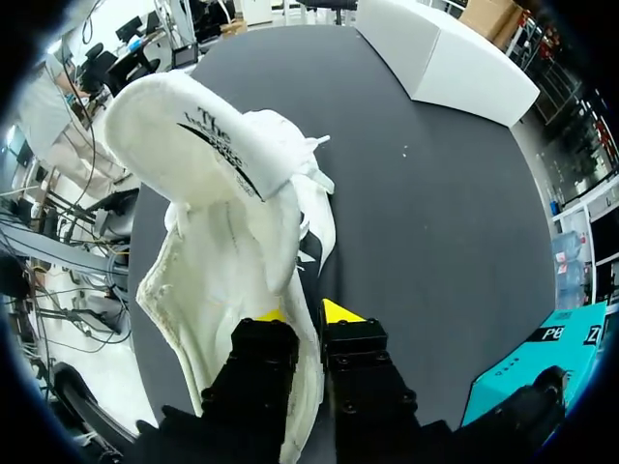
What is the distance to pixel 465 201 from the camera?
0.198 metres

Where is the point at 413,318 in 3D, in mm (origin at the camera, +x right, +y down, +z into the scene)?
(97, 86, 163)

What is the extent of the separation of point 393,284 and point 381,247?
0.036 metres

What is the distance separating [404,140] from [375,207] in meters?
0.107

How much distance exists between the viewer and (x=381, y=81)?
260 millimetres

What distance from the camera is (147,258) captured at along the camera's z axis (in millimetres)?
181

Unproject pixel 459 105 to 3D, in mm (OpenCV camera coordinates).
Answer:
(259, -213, 237)

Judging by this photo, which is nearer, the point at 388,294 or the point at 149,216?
the point at 388,294

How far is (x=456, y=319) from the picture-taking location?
0.160m

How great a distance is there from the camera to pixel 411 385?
142 millimetres

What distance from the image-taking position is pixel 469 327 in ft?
0.511

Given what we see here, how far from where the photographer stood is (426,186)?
203mm

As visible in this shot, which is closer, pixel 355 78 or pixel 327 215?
pixel 327 215

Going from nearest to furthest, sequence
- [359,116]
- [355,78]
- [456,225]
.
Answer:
[456,225]
[359,116]
[355,78]

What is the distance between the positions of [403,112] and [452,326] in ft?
0.918

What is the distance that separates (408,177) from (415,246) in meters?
0.079

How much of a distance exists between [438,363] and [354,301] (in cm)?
12.4

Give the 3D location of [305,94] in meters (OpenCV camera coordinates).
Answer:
(-0.008, -0.189, 0.245)

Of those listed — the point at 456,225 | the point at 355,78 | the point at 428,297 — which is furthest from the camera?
the point at 355,78

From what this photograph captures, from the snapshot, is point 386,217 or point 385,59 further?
point 385,59

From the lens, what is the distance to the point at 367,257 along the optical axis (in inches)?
7.12

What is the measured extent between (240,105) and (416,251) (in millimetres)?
290

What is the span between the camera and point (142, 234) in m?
0.189
